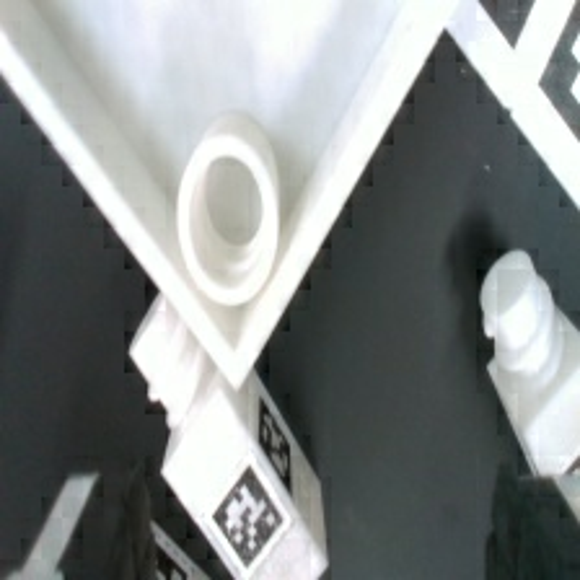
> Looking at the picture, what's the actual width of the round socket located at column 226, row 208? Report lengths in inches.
The round socket located at column 226, row 208: about 1.3 inches.
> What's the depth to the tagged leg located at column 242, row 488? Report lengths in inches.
6.4 inches.
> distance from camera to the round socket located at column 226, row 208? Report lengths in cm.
16.3 centimeters, roughly.
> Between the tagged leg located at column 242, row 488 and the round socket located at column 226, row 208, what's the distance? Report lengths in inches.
Just about 2.5 inches.
